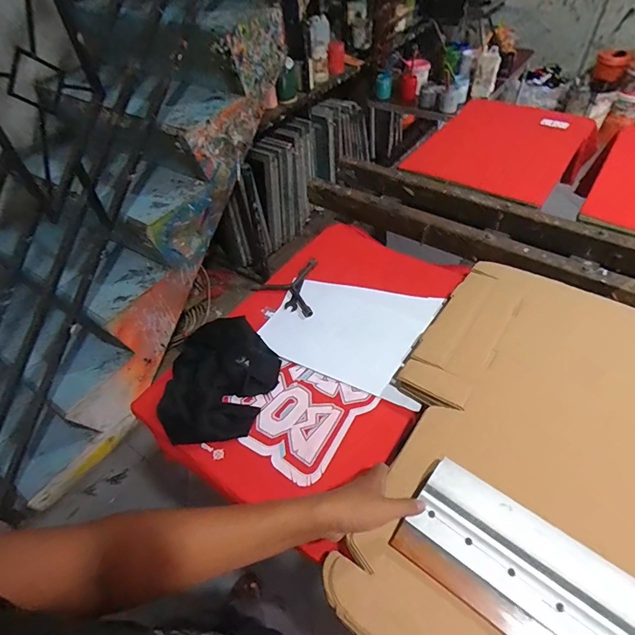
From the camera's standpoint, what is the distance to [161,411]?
2.063 ft

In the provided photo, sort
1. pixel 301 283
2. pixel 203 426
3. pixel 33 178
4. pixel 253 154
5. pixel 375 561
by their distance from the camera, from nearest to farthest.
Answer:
pixel 375 561 < pixel 203 426 < pixel 301 283 < pixel 33 178 < pixel 253 154

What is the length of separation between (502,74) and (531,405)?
2207mm

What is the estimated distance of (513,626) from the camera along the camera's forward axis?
40.7 cm

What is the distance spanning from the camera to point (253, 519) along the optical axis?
403mm

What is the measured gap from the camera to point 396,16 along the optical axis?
2.18m

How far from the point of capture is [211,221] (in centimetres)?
151.1

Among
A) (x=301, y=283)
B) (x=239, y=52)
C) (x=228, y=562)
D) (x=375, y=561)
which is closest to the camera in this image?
(x=228, y=562)

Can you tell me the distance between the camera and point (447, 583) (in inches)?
17.27

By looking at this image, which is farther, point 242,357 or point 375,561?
point 242,357

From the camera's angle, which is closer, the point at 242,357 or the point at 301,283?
the point at 242,357

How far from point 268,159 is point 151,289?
2.813 ft

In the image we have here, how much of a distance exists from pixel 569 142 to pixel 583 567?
1.24 meters

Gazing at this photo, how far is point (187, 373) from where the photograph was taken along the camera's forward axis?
2.096 feet

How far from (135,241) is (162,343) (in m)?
0.43

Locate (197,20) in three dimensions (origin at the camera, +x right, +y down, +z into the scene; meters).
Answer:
(-0.370, -0.916, 1.212)

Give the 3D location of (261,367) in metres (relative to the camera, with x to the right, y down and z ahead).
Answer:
(-0.096, 0.085, 0.672)

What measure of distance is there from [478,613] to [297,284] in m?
0.60

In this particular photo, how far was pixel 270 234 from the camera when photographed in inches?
82.46

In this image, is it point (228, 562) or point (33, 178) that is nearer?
point (228, 562)

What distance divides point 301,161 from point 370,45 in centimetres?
97.8

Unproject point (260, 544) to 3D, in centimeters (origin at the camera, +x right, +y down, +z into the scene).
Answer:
(-5.8, 23.3, 40.3)

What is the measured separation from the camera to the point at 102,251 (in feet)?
4.21
